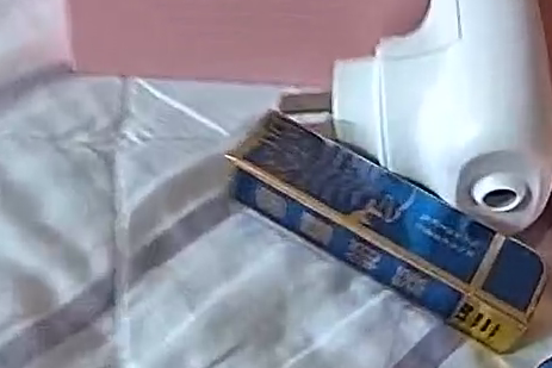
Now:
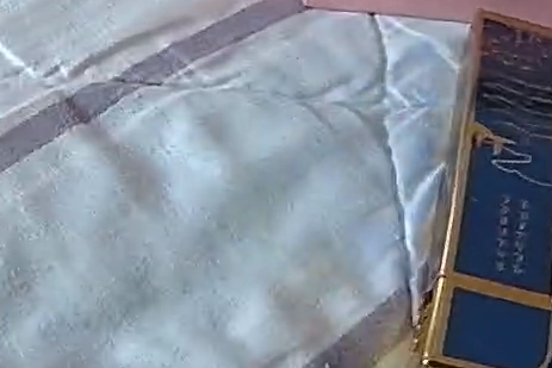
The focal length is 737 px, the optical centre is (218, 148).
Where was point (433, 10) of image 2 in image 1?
[178, 69]
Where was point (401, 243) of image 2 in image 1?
[114, 238]
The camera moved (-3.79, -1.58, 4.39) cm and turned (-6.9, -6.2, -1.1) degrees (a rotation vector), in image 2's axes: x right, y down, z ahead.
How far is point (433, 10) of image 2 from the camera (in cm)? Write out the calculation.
Match in image 1: (178, 69)
Lens distortion: too large to triangulate
Depth by eye ≈ 15.8 cm
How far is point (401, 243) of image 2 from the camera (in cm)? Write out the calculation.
Match in image 1: (114, 238)
Lens distortion: small
With the camera's turn undone = (114, 238) rotated by (6.9, 6.2, 1.1) degrees = (194, 147)
Disparity in x = 194 − 401 = -207 px
Pixels from centre = 194 − 218 = -24 px
Depth = (focal length × move right − pixels from centre × move ahead) ÷ disparity = (737 × (-3.79) − (-24) × 4.39) ÷ (-207) = (-2793.23 − (-105.36)) ÷ (-207) = -2687.87 ÷ (-207) = 13.0 cm
